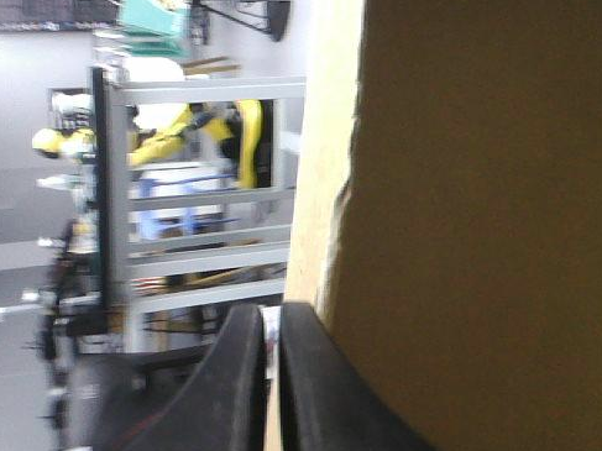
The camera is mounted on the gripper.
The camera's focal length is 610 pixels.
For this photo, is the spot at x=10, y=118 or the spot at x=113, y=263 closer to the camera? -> The spot at x=113, y=263
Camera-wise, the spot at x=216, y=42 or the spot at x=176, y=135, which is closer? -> The spot at x=176, y=135
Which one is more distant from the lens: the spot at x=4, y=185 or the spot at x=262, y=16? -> The spot at x=4, y=185
